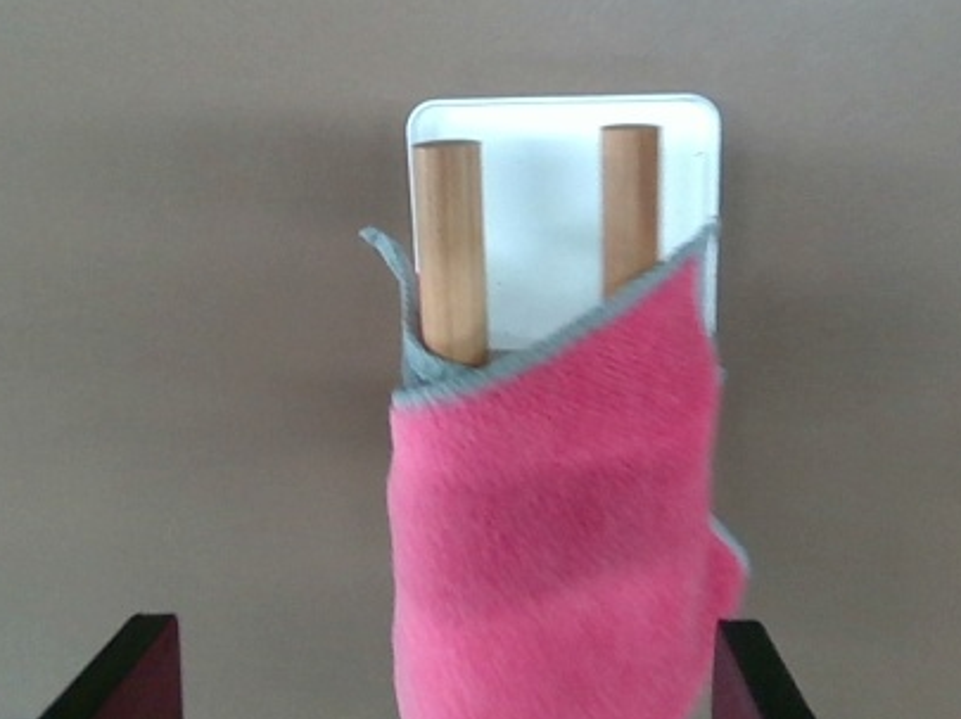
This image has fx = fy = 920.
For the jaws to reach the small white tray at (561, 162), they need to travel 2.8 centimetres right, 9.2 centimetres up and 16.3 centimetres forward.
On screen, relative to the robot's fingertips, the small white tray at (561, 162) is higher.
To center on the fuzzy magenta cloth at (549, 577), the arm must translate right.
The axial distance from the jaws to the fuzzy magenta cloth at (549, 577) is 5.9 centimetres.
